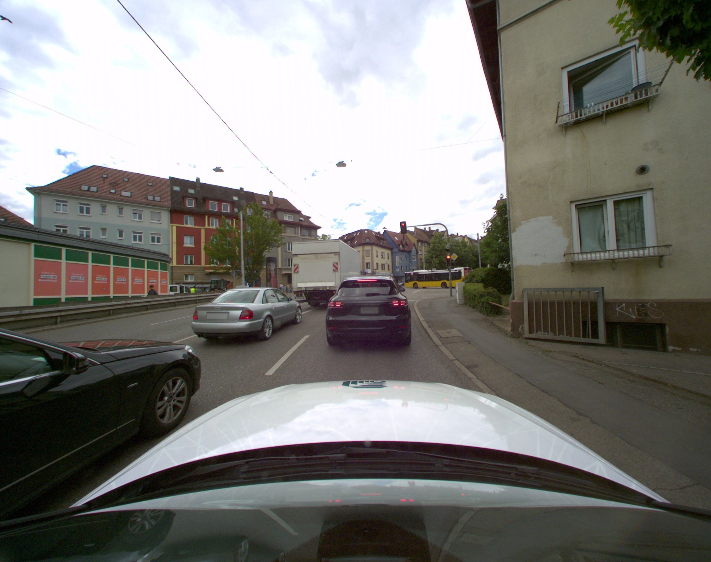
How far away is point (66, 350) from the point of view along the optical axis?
1.85 m

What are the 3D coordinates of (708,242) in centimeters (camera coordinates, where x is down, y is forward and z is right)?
(-64, 467, 612)

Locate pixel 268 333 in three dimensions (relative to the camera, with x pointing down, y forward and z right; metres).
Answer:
(1.42, 7.07, -2.44)

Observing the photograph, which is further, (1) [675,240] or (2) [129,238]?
(2) [129,238]

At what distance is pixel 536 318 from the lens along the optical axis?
6.00 meters

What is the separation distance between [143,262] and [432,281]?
119 ft

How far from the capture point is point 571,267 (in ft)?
18.8

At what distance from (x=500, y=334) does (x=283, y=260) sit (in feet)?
166

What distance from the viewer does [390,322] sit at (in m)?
5.61

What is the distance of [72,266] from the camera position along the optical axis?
40.8ft

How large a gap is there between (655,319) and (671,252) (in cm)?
125

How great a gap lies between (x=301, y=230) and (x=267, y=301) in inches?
2036

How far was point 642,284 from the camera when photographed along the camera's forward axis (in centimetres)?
512

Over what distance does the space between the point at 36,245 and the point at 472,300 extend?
59.1ft

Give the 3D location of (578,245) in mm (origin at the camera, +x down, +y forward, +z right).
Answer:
(-726, 5731, 4707)

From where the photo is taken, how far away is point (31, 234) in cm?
1080

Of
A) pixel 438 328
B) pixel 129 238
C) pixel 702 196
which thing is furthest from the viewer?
pixel 129 238

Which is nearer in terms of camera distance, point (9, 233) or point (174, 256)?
point (9, 233)

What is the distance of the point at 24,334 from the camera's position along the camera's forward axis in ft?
5.67

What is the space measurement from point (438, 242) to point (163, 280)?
56.8 metres

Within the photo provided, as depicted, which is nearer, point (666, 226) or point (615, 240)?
point (666, 226)

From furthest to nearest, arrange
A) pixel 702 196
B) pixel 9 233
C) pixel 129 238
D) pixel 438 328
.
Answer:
pixel 129 238 > pixel 9 233 > pixel 438 328 > pixel 702 196

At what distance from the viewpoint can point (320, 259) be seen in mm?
13453
